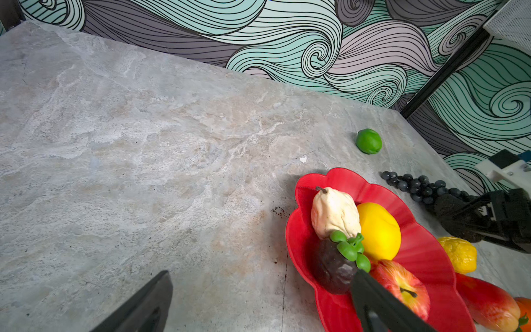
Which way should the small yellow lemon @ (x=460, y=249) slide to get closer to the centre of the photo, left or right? left
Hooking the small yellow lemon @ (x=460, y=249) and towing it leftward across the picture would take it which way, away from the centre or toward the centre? toward the centre
